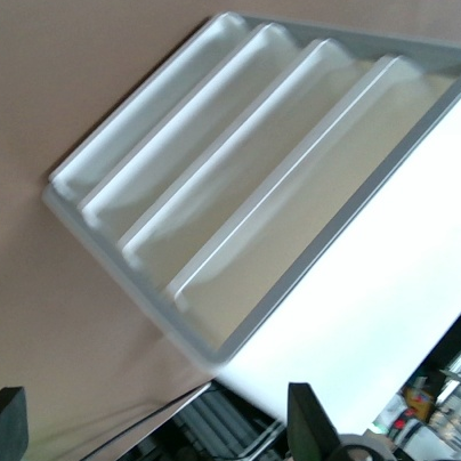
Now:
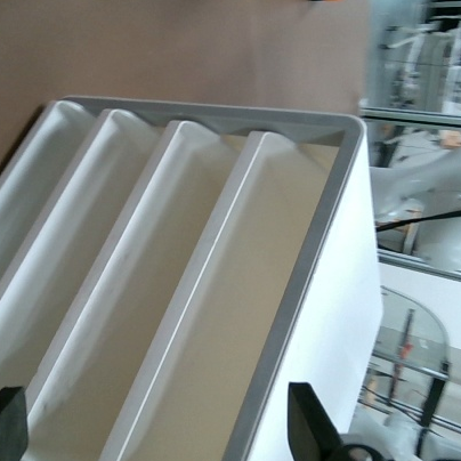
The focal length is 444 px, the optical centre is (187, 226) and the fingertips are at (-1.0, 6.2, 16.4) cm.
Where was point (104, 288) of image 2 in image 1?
[220, 161]
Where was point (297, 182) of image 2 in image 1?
[410, 108]
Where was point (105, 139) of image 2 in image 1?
[253, 50]
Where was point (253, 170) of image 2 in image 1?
[375, 90]
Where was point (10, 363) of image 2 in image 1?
[133, 206]
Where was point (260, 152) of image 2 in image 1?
[386, 74]
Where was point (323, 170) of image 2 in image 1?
[436, 97]
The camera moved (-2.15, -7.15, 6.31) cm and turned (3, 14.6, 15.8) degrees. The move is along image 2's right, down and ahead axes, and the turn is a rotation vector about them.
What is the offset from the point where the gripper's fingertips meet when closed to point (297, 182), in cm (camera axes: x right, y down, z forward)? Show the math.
In image 1: (410, 108)
Lens distortion: small
Corrected for the turn = (410, 108) rotated by (-3, -14.6, -15.8) degrees = (249, 104)
Disparity in y = 104 - 182 = -78 px
Pixels from centre = 104 - 226 = -122 px
Depth = (focal length * move down - pixels from centre * move ahead) / disparity = (444 * (-7.15) - (-122) * 6.31) / (-78) = (-3174.6 - (-769.82)) / (-78) = -2404.78 / (-78) = 30.8 cm
Right of the camera = (x - centre x) * depth / focal length = (297 - 187) * 30.8 / 444 = 7.6 cm
Down from the camera = (y - centre y) * depth / focal length = (182 - 226) * 30.8 / 444 = -3.1 cm
Offset = (right, down, depth) - fingertips = (7.6, -3.1, 30.8) - (-1.0, 6.2, 16.4) = (8.6, -9.3, 14.4) cm
Between the fingers? no
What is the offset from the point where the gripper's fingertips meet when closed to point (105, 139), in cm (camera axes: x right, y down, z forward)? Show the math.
In image 1: (253, 50)
Lens distortion: small
Corrected for the turn = (253, 50) rotated by (-3, -14.6, -15.8) degrees = (94, 79)
Disparity in y = 79 - 139 = -60 px
Pixels from centre = 79 - 226 = -147 px
Depth = (focal length * move down - pixels from centre * move ahead) / disparity = (444 * (-7.15) - (-147) * 6.31) / (-60) = (-3174.6 - (-927.57)) / (-60) = -2247.03 / (-60) = 37.5 cm
Right of the camera = (x - centre x) * depth / focal length = (105 - 187) * 37.5 / 444 = -6.9 cm
Down from the camera = (y - centre y) * depth / focal length = (139 - 226) * 37.5 / 444 = -7.3 cm
Offset = (right, down, depth) - fingertips = (-6.9, -7.3, 37.5) - (-1.0, 6.2, 16.4) = (-5.9, -13.5, 21.1) cm
Between the fingers? no
